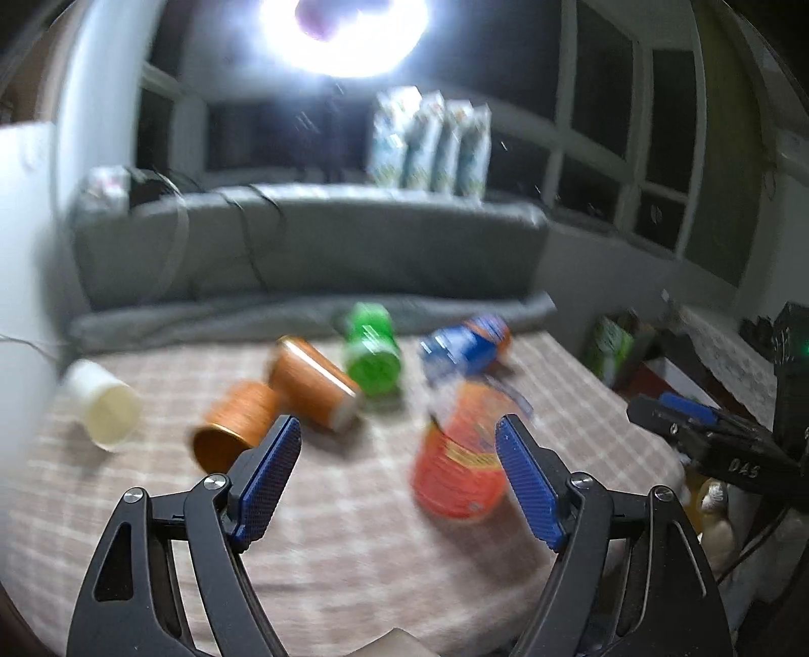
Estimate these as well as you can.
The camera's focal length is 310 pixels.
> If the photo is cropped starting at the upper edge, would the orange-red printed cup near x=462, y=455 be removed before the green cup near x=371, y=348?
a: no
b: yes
a
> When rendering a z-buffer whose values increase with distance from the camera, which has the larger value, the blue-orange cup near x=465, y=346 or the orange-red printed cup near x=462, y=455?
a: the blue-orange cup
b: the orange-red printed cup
a
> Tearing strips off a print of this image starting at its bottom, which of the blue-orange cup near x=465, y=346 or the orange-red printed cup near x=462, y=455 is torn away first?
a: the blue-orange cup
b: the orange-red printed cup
b
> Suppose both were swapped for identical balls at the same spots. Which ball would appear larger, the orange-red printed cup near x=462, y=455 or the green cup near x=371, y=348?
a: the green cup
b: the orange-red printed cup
b
